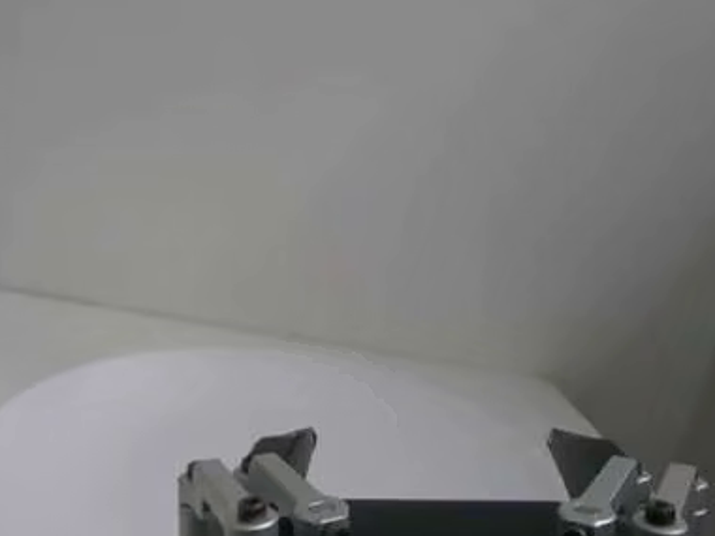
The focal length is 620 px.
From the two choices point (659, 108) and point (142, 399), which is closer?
point (142, 399)

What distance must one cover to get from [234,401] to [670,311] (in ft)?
1.659

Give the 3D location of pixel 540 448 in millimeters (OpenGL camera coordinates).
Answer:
(148, -145, -480)

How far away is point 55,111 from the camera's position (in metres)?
0.609

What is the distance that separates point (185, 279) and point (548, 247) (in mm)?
383

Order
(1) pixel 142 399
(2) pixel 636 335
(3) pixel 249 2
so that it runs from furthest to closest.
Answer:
(2) pixel 636 335 → (3) pixel 249 2 → (1) pixel 142 399

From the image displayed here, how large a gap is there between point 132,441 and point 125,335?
0.744 feet

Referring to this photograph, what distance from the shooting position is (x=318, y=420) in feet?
1.457

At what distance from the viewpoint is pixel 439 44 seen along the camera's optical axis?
0.605 metres

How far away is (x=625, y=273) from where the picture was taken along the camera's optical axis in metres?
0.664

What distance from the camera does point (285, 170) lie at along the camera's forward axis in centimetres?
62.5

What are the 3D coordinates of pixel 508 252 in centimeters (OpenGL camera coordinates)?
(16.3, 1.6, -65.3)

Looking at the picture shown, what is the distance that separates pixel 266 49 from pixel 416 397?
1.164ft

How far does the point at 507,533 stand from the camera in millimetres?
145

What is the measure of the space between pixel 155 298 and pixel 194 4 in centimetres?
28.5

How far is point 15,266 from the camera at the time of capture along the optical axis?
0.636 metres

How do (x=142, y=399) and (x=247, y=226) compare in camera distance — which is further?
(x=247, y=226)

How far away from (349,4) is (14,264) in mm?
415

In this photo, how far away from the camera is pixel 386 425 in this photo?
453 millimetres

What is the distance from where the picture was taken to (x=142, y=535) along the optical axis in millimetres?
279

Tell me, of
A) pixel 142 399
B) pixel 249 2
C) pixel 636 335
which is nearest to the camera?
pixel 142 399

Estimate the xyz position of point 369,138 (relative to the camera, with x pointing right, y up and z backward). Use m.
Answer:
(0.013, 0.129, -0.621)
